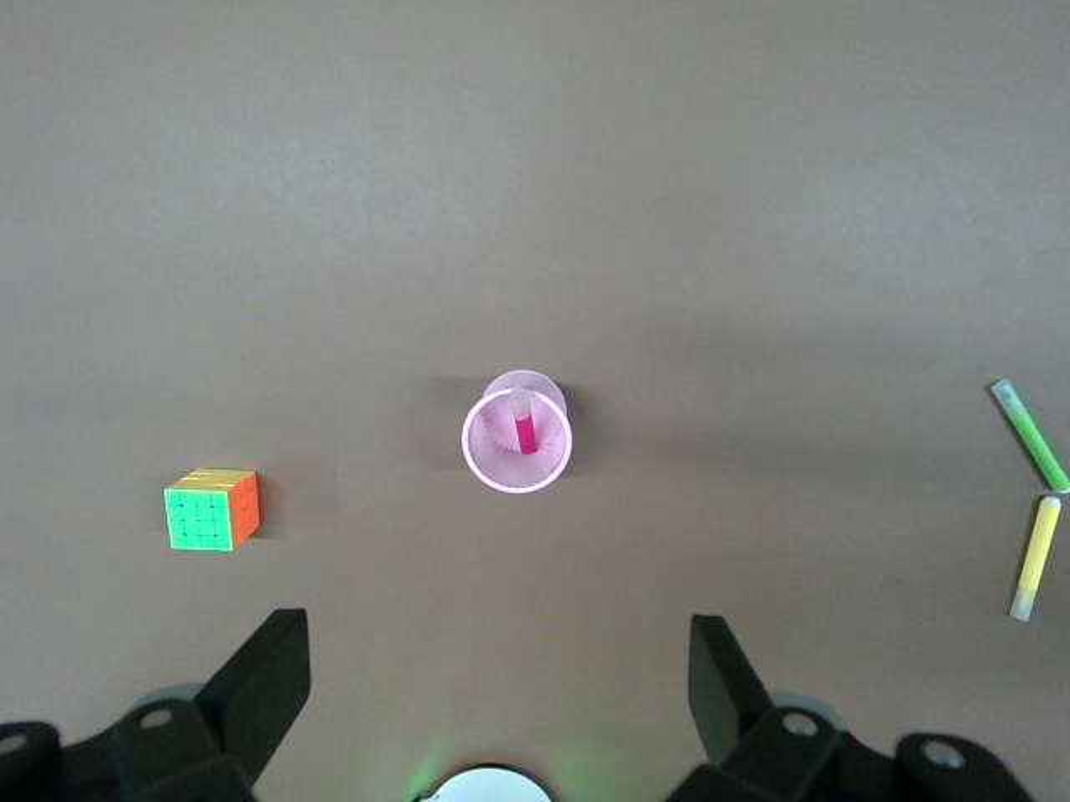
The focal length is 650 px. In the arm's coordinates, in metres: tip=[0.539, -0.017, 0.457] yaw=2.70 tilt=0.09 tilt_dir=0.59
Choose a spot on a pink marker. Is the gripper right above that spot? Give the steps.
Pink marker: at (522, 396)
Going straight down, the gripper lands at: (551, 397)
Error right in the image ≈ -0.020 m
Error up in the image ≈ 0.010 m
Image right, in the arm's axes = (cos(yaw), sin(yaw)) = (cos(2.70), sin(2.70)) = (-0.904, 0.427)
Image up, in the arm's axes = (-sin(yaw), cos(yaw)) = (-0.427, -0.904)
Move = error right × image right + error up × image up = -0.020 × (-0.904, 0.427) + 0.010 × (-0.427, -0.904) = (0.014, -0.018) m
Target = tip + move = (0.539, -0.017) + (0.014, -0.018) = (0.553, -0.035) m
Length of the move = √(0.014² + (-0.018)²) = 0.023 m
Lined up (within 0.02 m)? 0.023 ≥ 0.02, so no
